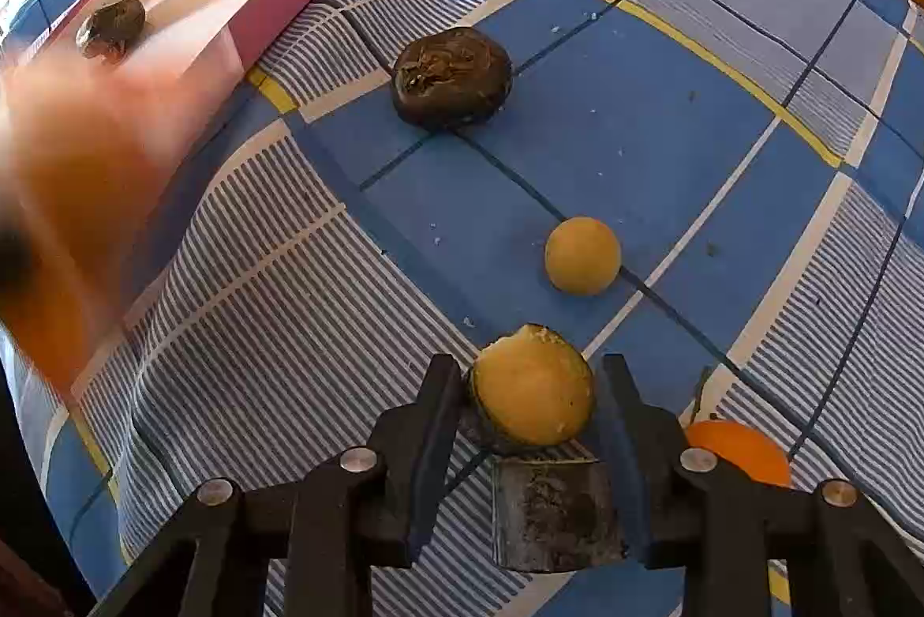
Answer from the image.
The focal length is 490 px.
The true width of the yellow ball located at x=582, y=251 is 23 mm.
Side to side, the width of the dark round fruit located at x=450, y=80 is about 45 mm.
